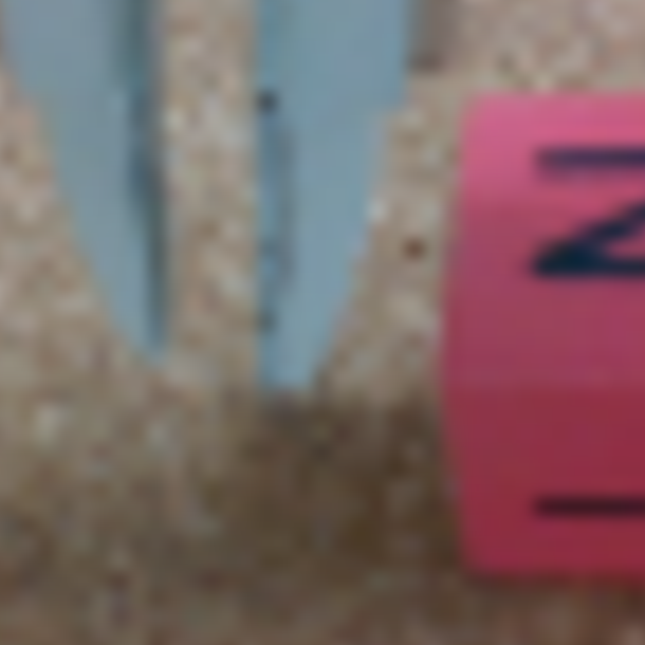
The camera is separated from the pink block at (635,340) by 167 mm.
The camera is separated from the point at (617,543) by 185 mm.
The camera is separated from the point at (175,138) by 238 mm.
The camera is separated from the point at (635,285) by 170 mm.
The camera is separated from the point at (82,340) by 219 mm.
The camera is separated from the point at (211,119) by 239 mm.
